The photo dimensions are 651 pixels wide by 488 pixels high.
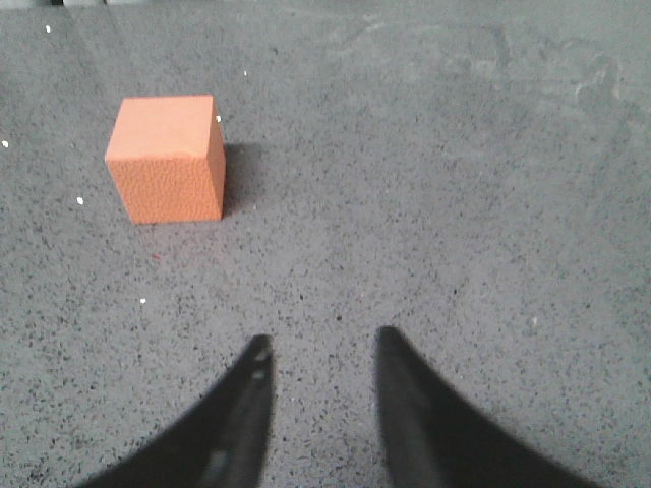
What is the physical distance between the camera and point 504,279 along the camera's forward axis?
31.5 centimetres

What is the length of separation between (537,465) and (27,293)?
0.320m

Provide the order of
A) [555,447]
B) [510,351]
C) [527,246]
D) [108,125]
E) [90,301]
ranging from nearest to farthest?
[555,447], [510,351], [90,301], [527,246], [108,125]

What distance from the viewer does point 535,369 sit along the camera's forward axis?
0.277 meters

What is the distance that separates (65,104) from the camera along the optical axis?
0.430 metres

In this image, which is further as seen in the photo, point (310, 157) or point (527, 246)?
point (310, 157)

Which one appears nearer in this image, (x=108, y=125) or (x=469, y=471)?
(x=469, y=471)

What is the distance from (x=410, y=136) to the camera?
0.404 metres

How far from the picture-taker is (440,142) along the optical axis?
0.399 m

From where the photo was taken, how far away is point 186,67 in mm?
466

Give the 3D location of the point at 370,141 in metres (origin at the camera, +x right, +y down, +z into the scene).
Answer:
(0.039, -0.072, 0.399)

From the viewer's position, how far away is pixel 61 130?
0.407m

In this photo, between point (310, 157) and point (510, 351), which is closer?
point (510, 351)

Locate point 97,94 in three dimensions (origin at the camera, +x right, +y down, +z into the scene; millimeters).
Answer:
(-196, -120, 439)

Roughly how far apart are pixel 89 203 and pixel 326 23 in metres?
0.304

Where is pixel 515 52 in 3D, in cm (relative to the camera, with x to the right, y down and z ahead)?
(18.5, -17.2, 48.4)

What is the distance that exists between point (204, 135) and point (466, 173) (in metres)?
0.192

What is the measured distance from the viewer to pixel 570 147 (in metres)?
0.396

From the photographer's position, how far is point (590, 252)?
1.079 feet

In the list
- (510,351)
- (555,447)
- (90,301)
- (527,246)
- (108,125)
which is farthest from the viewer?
(108,125)

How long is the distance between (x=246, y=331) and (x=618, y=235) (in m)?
0.253

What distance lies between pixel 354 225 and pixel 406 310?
0.241 feet

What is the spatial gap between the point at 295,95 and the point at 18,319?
0.893ft
